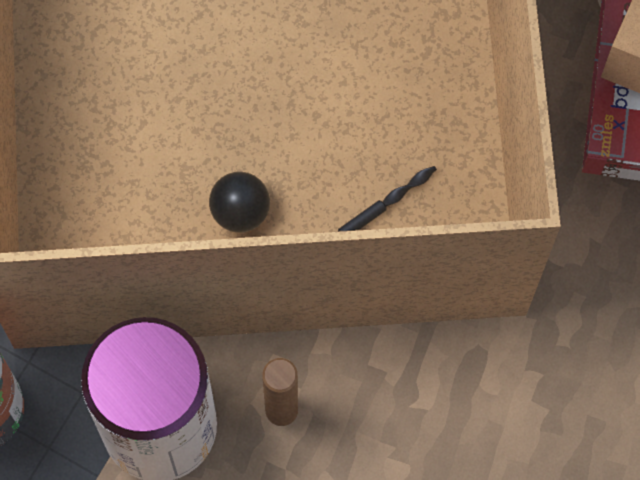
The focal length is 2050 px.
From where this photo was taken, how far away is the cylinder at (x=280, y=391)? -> Approximately 1101 millimetres.
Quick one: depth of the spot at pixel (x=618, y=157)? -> Approximately 1171 millimetres.
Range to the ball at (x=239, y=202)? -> Approximately 1184 millimetres.
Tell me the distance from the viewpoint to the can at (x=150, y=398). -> Approximately 1063 millimetres.
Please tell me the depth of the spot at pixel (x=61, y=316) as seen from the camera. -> Approximately 1137 millimetres.
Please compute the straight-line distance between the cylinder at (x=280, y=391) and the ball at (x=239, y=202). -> Approximately 135 millimetres.
